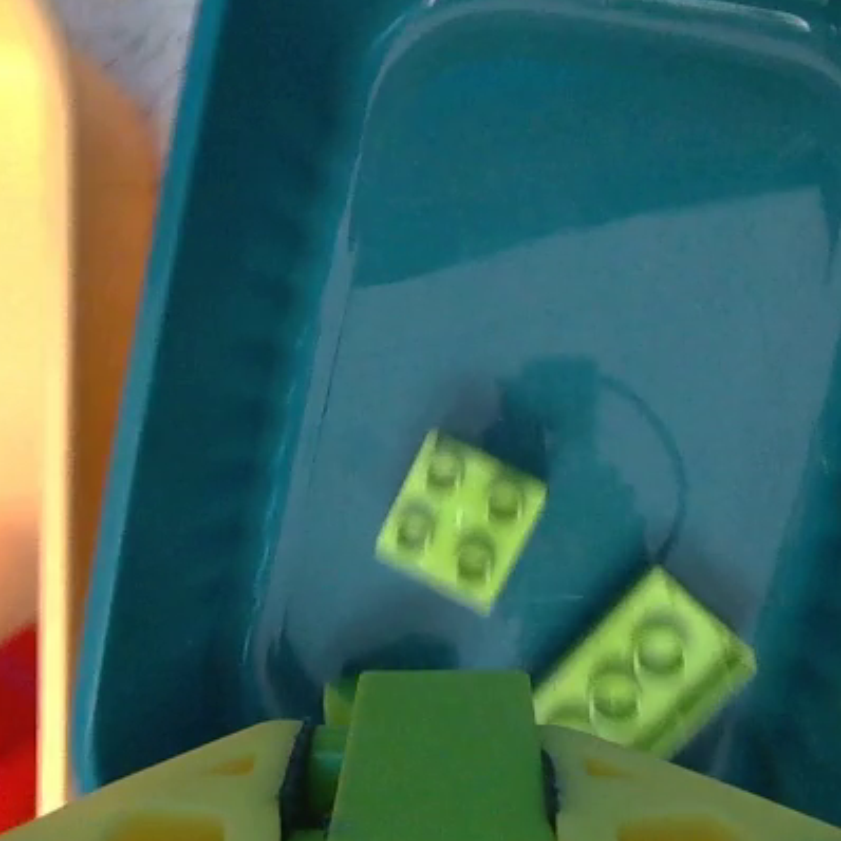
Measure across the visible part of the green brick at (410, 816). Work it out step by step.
Actual size ≈ 1.8 cm
Edge pixels: (332, 816), (548, 816)
Size in the image = 548 − 332 = 216 px
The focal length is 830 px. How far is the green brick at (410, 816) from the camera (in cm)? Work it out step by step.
Depth = focal length × actual size ÷ size in the image = 830 × 1.8 ÷ 216 = 6.9 cm
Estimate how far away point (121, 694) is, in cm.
17.6
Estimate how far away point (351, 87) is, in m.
0.207
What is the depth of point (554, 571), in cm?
21.4
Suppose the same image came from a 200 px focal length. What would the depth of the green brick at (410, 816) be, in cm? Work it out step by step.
Depth = focal length × actual size ÷ size in the image = 200 × 1.8 ÷ 216 = 1.7 cm
